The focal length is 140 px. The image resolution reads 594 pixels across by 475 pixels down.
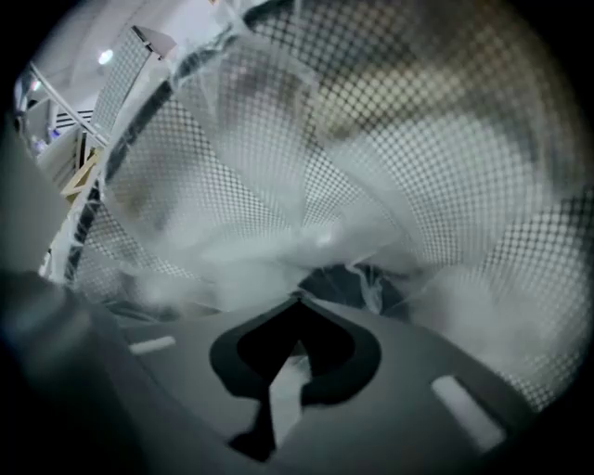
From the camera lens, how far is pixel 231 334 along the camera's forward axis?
55mm

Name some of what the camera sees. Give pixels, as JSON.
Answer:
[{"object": "trash bag", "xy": [270, 236]}]

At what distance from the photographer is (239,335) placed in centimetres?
5.6

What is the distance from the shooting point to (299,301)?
0.322 feet
